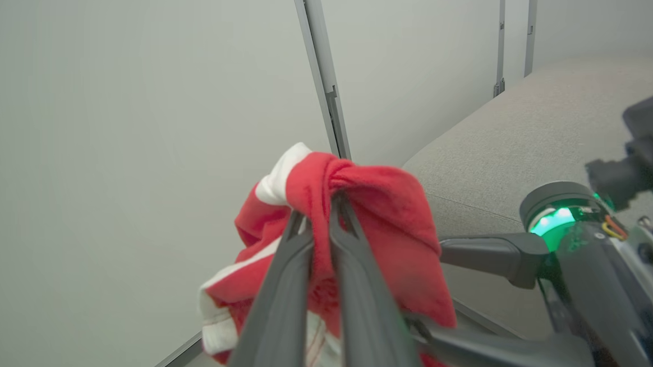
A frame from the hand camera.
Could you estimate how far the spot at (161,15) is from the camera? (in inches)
19.0 inches.
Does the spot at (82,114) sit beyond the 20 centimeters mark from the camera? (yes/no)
Yes.
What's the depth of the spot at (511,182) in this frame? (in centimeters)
44.3 centimeters.
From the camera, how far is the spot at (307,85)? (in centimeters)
71.2 centimeters.
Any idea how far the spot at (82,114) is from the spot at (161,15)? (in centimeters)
22.2 centimeters.
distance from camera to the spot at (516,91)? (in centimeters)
78.0 centimeters.
